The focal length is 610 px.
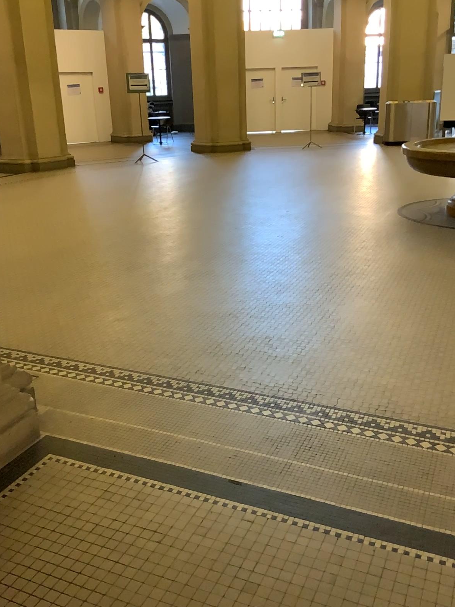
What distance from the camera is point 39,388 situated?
3.37 meters

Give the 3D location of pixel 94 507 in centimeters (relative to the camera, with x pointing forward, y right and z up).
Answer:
(239, -51, -78)

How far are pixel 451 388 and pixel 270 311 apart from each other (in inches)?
58.4

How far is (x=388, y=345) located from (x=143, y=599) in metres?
2.24

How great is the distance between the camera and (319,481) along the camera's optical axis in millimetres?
2504

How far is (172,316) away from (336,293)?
1257mm

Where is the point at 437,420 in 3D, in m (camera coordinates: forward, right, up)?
(2.88, 0.98, -0.55)

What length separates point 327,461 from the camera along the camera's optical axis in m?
2.63

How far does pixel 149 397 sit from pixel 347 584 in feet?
5.00

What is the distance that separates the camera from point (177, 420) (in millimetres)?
3002

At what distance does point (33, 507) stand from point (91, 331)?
5.89ft

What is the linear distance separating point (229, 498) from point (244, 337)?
1601 mm

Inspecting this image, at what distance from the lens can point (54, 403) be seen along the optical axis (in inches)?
126

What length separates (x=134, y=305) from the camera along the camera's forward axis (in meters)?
4.50

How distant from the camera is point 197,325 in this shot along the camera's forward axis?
4.12 m

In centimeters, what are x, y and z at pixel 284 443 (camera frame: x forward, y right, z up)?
(278, 26, -63)

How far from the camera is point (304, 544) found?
7.10 ft

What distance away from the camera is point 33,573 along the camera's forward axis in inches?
82.1
